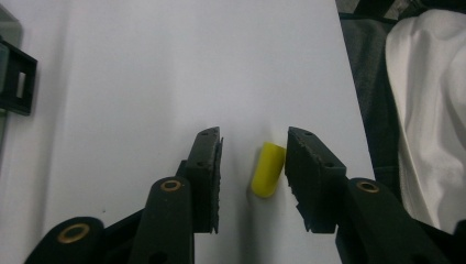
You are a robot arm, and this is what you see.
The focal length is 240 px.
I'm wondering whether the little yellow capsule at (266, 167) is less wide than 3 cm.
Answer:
Yes.
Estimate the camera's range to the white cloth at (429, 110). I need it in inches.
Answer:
Around 7.6 in.
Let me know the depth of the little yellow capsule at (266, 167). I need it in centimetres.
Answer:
Around 11.4 cm.
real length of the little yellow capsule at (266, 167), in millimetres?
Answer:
Around 26 mm.
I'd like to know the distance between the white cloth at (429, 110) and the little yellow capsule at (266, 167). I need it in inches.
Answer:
Around 6.6 in.
